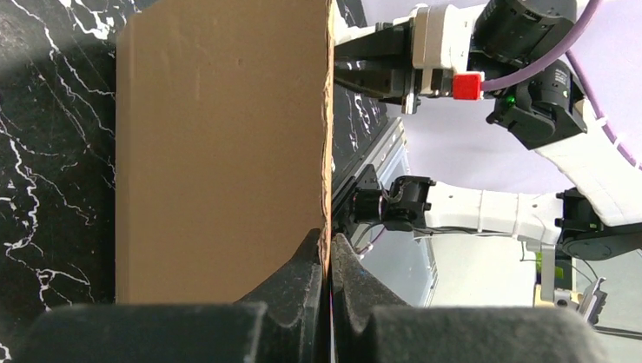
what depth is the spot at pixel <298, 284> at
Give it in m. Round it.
It's about 0.09 meters away.
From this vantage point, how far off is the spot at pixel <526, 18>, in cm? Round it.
It's roughly 29 centimeters from the lens.
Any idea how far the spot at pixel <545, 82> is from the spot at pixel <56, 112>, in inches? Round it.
About 17 inches, straight-line.
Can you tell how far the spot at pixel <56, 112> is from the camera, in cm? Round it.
The camera is 30 centimeters from the spot at pixel <56, 112>.
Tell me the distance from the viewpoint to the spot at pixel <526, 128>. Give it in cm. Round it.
About 36 centimeters.
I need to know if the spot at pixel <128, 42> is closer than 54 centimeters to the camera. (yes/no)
yes
